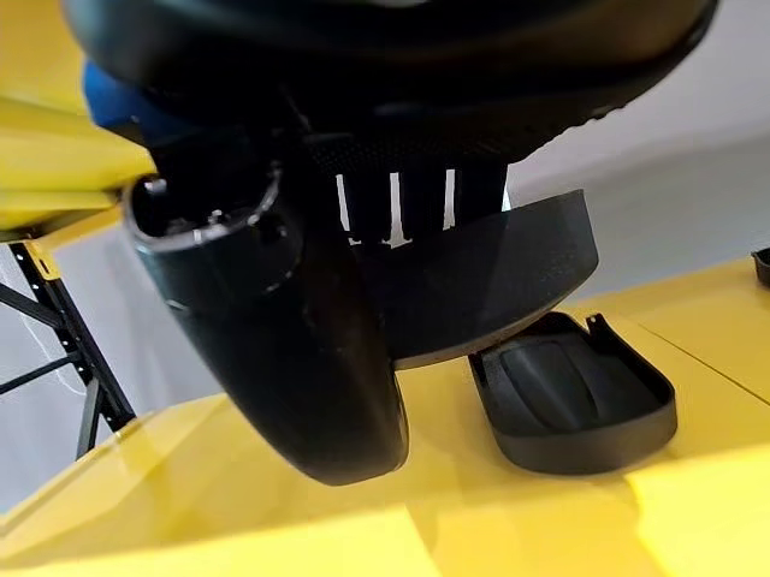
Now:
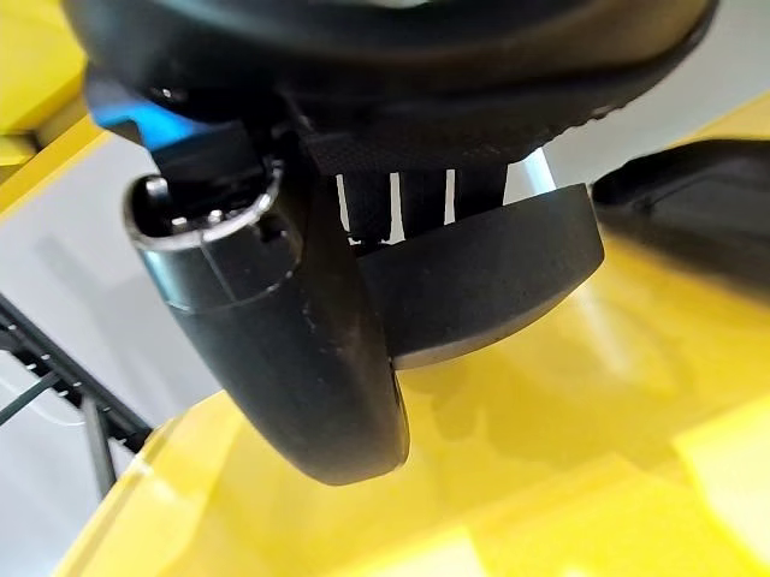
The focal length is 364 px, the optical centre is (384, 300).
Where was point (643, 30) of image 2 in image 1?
on the gripper
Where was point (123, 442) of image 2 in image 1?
[108, 421]
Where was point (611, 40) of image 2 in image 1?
on the gripper
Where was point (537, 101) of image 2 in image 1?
on the gripper
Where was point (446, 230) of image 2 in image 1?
on the gripper
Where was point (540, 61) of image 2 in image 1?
on the gripper
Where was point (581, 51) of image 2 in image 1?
on the gripper
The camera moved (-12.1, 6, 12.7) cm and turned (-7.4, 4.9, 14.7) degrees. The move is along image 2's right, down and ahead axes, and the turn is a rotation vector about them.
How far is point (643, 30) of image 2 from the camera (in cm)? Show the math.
In image 1: it moves with the camera, so can't triangulate
Estimated depth ≈ 4.8 cm
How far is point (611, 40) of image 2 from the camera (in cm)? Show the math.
In image 1: it moves with the camera, so can't triangulate
Estimated depth ≈ 4.8 cm
